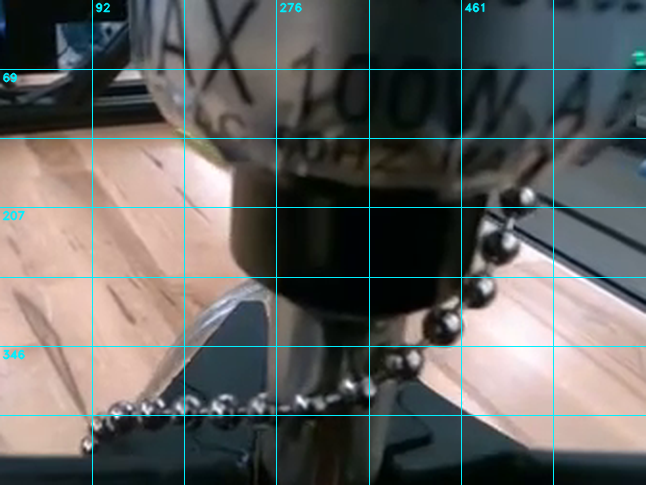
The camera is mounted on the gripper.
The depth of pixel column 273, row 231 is 6cm.
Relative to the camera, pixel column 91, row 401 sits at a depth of 22cm.
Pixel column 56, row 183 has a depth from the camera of 36cm.
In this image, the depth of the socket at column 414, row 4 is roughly 5cm.
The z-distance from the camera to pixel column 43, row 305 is 26cm.
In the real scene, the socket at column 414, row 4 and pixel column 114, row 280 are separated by 26cm, point to point.
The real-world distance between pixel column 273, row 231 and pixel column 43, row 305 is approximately 23cm.
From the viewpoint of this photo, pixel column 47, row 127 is 43cm away.
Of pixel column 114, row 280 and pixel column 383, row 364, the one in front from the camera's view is pixel column 383, row 364.
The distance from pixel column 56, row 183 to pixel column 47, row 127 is 10cm.
